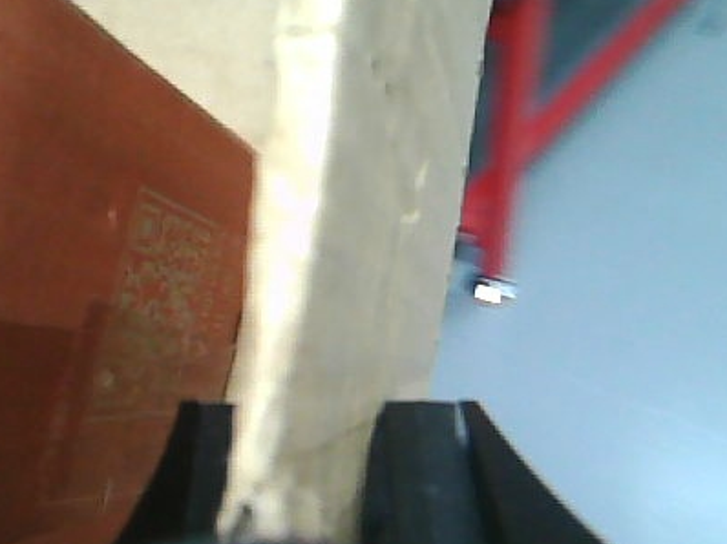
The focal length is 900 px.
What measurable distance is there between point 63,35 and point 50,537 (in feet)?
0.380

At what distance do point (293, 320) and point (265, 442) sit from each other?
13 mm

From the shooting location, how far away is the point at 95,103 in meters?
0.190

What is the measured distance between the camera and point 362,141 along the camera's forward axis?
11.2cm

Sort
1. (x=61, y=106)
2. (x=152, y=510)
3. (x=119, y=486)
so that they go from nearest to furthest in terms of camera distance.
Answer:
(x=152, y=510) → (x=61, y=106) → (x=119, y=486)

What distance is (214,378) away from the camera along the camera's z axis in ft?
0.959

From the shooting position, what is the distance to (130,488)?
24.9 centimetres

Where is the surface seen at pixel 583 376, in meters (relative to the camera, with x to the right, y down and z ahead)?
(0.268, 0.128, 1.130)

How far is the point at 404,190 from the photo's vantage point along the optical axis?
0.468 ft

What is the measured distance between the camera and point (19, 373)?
181 mm

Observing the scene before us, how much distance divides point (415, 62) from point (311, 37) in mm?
42

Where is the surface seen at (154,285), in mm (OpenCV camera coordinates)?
(-56, 4, 239)

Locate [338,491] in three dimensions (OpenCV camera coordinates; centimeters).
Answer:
(-0.3, 2.4, 9.9)

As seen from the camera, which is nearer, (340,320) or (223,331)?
(340,320)

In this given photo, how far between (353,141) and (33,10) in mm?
88

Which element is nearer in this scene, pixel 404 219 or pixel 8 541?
pixel 404 219

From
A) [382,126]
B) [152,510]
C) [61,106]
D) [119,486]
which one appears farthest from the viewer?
[119,486]

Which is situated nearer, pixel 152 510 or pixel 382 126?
pixel 152 510

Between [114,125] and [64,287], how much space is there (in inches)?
1.50

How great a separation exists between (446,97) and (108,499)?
0.469 feet

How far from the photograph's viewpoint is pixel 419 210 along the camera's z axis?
0.160m

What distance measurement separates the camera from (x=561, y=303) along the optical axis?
1.126m

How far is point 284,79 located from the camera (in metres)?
0.098
